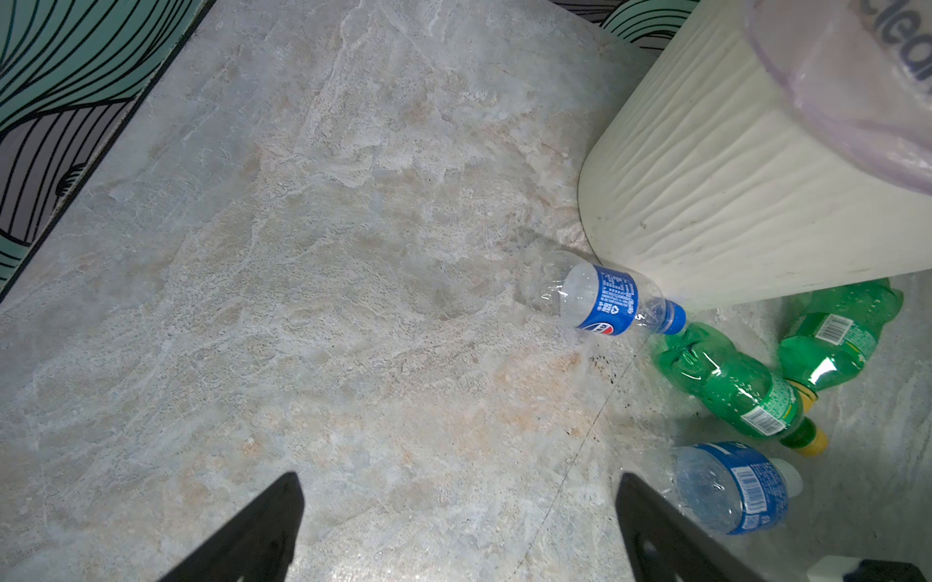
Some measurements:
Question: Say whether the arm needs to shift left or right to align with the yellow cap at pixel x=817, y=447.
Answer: Right.

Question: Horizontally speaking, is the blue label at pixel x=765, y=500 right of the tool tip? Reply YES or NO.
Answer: YES.

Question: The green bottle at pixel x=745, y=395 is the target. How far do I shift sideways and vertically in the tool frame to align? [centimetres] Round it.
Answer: Right: 25 centimetres, down: 11 centimetres.

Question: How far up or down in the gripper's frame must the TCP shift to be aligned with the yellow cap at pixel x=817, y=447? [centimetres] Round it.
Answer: Down: 16 centimetres.

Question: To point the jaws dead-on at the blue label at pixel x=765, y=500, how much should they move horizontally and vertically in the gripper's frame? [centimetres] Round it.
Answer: Right: 24 centimetres, down: 16 centimetres.

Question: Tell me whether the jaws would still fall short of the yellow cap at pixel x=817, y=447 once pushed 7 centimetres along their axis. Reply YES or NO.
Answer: YES.

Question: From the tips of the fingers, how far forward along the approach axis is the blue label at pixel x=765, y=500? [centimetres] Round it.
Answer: 10 centimetres.

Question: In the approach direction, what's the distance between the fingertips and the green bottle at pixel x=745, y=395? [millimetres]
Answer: 154 millimetres.

